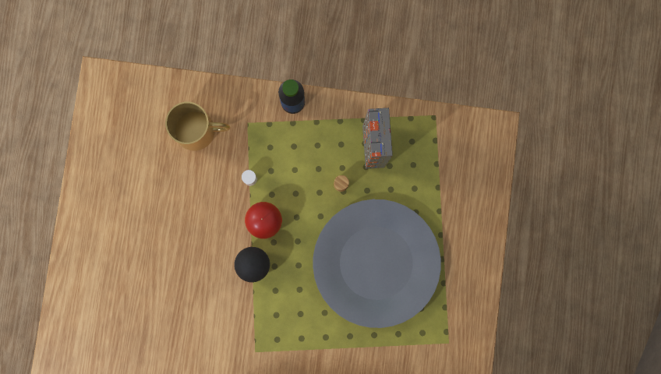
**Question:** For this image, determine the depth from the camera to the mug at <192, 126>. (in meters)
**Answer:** 1.52 meters

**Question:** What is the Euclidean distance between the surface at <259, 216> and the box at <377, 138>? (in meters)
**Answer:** 0.28 meters

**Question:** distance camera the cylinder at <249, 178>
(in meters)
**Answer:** 1.48 meters

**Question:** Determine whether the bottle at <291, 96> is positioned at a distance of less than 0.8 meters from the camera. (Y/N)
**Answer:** N

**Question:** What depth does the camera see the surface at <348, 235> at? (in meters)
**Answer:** 1.50 meters

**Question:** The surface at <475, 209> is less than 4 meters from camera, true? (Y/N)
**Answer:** Y

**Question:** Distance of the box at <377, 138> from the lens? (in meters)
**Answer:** 1.34 meters

